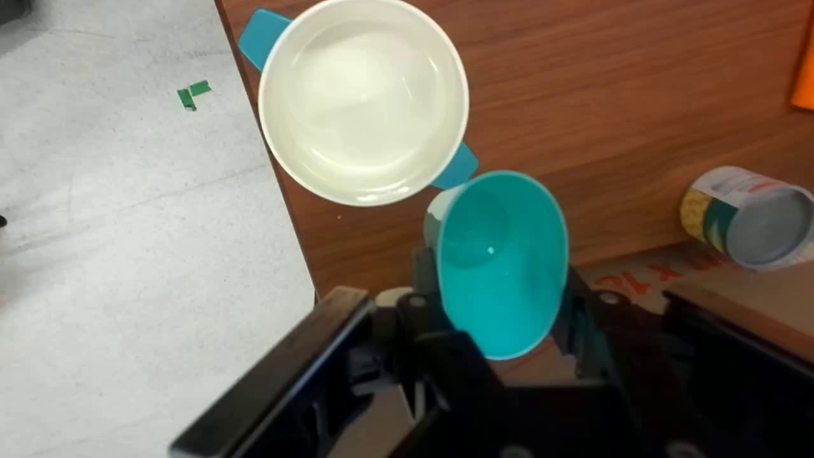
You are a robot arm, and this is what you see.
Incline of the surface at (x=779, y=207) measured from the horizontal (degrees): 2
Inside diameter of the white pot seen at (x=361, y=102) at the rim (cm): 11.5
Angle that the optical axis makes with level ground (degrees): 67
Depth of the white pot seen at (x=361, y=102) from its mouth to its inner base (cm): 5.8
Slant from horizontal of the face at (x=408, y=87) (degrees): 9
